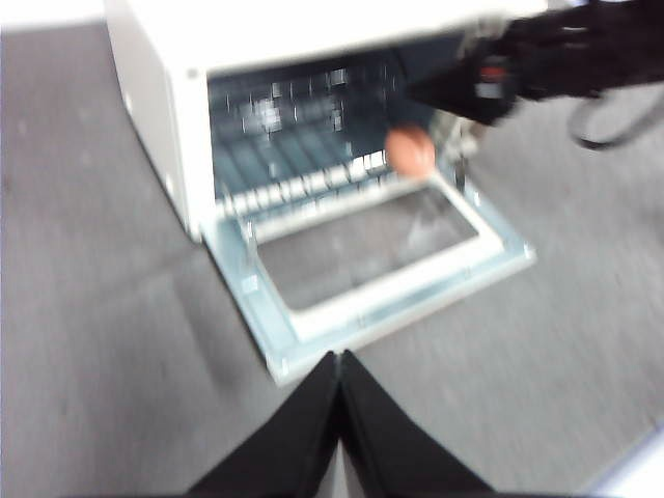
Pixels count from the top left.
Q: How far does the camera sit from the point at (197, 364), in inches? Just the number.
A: 15
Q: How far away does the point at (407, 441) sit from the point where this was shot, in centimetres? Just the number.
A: 8
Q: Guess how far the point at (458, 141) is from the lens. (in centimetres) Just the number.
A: 55
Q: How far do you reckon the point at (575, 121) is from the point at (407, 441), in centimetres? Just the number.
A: 76
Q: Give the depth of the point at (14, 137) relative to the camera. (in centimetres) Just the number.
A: 51
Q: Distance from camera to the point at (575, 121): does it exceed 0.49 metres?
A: yes
